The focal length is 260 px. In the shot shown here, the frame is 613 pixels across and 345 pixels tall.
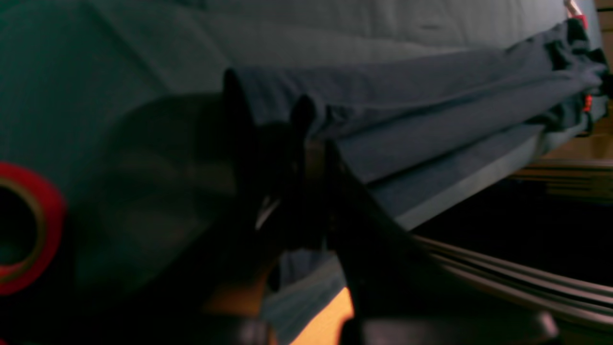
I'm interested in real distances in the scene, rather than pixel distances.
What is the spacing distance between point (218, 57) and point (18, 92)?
0.078 meters

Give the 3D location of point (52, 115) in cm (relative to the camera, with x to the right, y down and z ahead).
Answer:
(-10.2, -2.4, 10.1)

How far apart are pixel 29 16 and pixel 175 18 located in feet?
0.167

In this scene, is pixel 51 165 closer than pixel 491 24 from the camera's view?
Yes

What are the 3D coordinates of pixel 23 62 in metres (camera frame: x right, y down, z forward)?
(-0.107, -0.042, 0.094)

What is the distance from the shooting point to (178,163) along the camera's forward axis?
12.8 centimetres

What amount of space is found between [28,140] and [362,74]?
180 mm

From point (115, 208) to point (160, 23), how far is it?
8.5cm

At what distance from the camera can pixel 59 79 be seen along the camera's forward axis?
3.98 inches

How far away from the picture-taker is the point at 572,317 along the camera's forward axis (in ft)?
0.785

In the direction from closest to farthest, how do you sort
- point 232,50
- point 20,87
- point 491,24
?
point 20,87
point 232,50
point 491,24

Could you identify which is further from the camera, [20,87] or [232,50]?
[232,50]

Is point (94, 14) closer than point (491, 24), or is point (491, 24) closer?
point (94, 14)

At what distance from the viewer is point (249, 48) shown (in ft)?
0.465

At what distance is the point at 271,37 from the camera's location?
0.148 metres

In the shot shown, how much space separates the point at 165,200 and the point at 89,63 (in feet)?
0.213

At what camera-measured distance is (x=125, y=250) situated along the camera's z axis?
0.388 ft

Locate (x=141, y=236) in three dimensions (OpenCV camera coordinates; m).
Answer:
(-0.080, 0.029, 0.121)

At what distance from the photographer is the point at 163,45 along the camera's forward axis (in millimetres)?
119

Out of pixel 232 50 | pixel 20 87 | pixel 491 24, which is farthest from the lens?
pixel 491 24

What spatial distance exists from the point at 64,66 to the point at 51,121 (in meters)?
0.023

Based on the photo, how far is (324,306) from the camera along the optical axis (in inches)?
7.13

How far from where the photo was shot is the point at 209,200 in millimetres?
137
